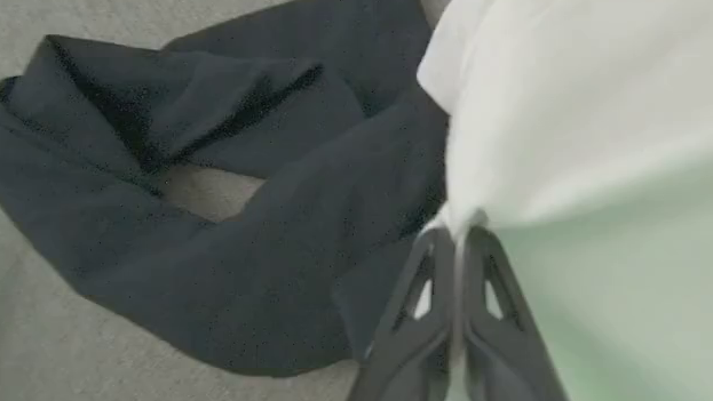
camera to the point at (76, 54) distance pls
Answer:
Somewhere near 21.8 centimetres.
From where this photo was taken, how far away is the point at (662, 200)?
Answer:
Its depth is about 14.3 centimetres.
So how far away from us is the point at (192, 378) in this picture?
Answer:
It's about 19.9 centimetres away.
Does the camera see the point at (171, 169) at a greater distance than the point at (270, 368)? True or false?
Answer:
true
